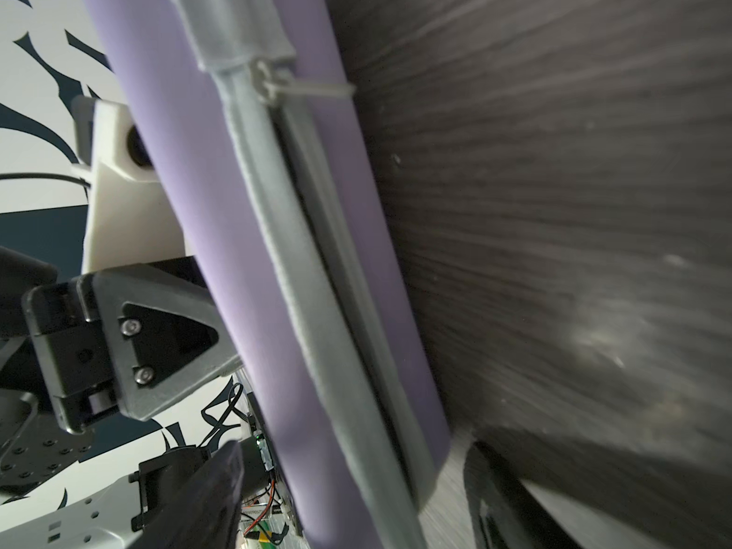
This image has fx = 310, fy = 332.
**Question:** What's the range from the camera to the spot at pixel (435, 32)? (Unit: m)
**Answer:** Depth: 0.068 metres.

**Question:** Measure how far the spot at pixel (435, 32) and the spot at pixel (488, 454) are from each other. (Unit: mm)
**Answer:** About 98 millimetres.

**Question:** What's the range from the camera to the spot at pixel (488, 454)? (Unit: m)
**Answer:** Maybe 0.085 metres.

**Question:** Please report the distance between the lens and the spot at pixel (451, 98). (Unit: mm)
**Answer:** It's roughly 70 millimetres from the lens.

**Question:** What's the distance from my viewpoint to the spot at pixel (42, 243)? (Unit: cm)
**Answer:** Around 48.9 centimetres.

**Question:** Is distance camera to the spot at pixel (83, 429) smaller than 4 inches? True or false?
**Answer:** false

